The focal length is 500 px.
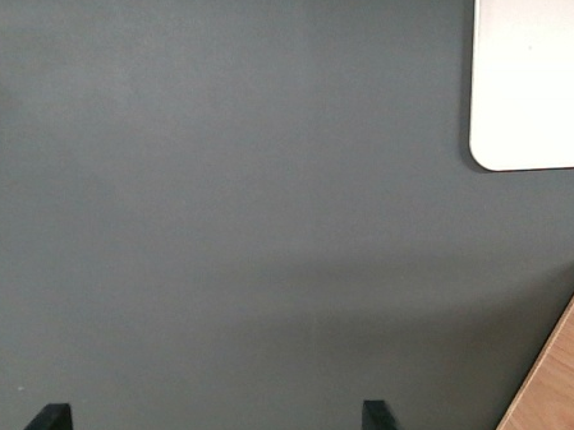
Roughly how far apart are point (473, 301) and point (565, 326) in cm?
11.0

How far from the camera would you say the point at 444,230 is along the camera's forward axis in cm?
60.8

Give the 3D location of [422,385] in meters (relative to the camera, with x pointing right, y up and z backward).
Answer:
(0.173, -0.220, -0.634)

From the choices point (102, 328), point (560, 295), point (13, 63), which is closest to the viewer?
point (13, 63)

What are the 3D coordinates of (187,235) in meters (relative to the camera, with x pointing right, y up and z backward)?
(-0.119, -0.025, -0.581)

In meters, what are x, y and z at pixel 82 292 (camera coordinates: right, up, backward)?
(-0.248, -0.095, -0.580)

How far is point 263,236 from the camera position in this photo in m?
0.590

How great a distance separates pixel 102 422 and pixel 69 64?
0.440 metres

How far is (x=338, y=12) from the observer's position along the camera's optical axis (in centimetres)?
56.3

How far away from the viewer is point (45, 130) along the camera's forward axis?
0.551 meters

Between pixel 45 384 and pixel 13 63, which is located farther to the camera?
pixel 45 384

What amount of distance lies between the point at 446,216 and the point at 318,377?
25.2 cm

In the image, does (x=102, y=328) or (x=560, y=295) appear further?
(x=560, y=295)

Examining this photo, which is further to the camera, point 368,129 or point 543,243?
point 543,243

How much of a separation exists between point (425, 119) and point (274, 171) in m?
0.182

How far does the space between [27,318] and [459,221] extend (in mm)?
537

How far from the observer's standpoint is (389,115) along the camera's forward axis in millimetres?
583

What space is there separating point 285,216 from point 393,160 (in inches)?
5.52

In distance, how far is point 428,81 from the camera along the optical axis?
58.2cm

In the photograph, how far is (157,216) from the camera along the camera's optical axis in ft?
1.887

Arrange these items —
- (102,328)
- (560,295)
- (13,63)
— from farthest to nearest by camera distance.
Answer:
(560,295)
(102,328)
(13,63)

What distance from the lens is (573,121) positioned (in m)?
0.602

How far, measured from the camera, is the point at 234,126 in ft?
1.868
